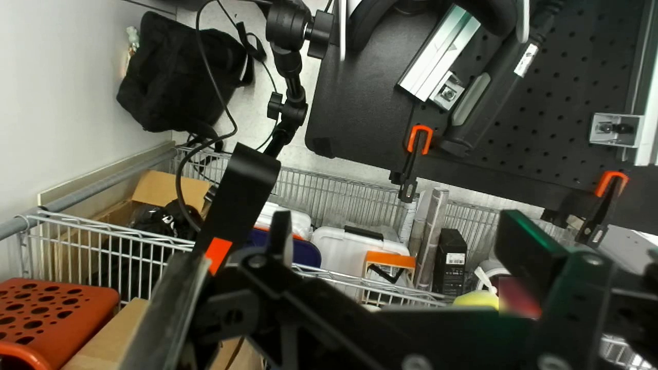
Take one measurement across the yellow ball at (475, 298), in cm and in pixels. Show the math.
Real size: about 6.5 cm
Opposite edges: (457, 296), (498, 301)
Size in the image = sqrt((498 - 457)^2 + (301 - 296)^2) = 41 px
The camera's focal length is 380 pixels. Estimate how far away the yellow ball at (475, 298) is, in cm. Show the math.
Distance from the camera = focal length * real size / size in the image = 380 * 6.5 / 41 = 60.2 cm
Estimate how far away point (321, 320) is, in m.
0.083
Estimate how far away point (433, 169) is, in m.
0.559
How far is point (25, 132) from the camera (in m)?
0.759
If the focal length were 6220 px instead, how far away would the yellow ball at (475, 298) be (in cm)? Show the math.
Distance from the camera = focal length * real size / size in the image = 6220 * 6.5 / 41 = 986.1 cm
